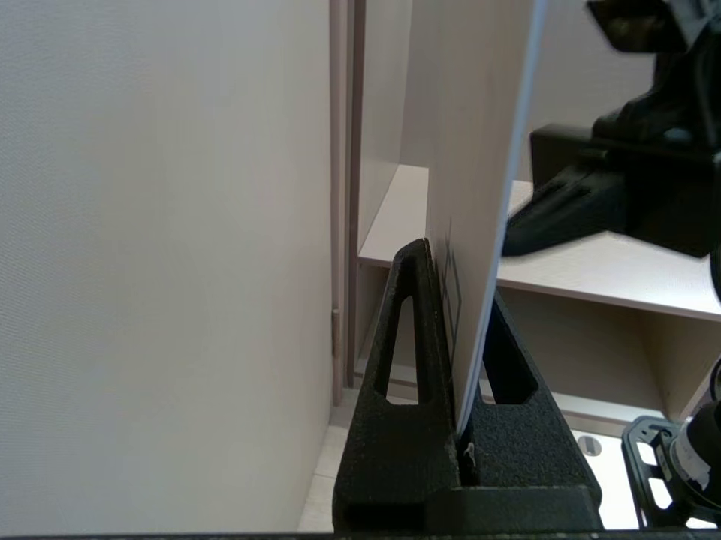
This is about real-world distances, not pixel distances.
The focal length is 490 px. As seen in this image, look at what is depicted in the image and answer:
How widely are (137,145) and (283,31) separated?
287 millimetres

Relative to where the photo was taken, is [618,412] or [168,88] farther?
[618,412]

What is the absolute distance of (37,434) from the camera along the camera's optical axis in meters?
0.28

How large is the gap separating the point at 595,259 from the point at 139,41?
942mm

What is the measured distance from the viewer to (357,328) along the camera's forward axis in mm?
1073

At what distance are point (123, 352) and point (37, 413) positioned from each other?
0.07 m

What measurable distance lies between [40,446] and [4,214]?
13.3cm

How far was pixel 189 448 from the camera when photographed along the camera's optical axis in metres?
0.46

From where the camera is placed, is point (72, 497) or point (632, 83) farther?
point (632, 83)

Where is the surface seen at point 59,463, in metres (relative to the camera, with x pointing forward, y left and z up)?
(0.300, 0.180, -0.117)

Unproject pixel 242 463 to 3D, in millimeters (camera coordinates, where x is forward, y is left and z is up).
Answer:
(596, 142, -235)

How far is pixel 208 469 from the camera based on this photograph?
19.81 inches

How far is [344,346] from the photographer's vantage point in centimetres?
106.9

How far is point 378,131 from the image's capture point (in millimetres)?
1007

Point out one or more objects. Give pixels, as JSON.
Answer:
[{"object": "sign", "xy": [487, 226]}]

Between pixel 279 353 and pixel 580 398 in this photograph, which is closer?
pixel 279 353

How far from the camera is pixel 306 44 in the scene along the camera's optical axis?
2.051 ft

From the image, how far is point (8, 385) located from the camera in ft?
0.85
